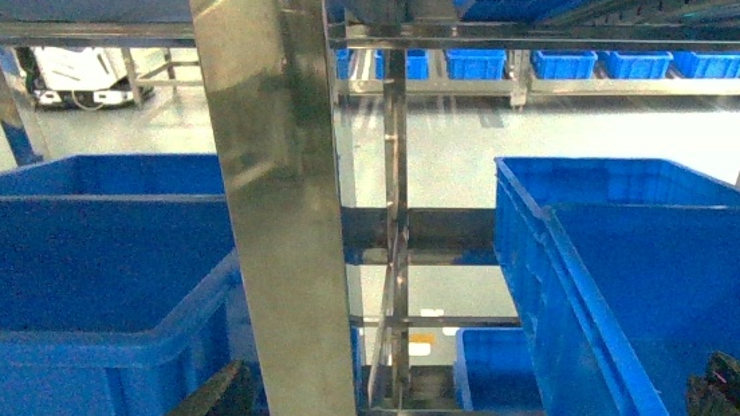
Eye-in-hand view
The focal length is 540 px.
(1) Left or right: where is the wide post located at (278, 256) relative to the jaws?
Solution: left
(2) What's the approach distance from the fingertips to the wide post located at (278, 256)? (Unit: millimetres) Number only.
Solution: 85
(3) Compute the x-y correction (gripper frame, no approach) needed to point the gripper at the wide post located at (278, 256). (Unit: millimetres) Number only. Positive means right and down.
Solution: (-61, 28)
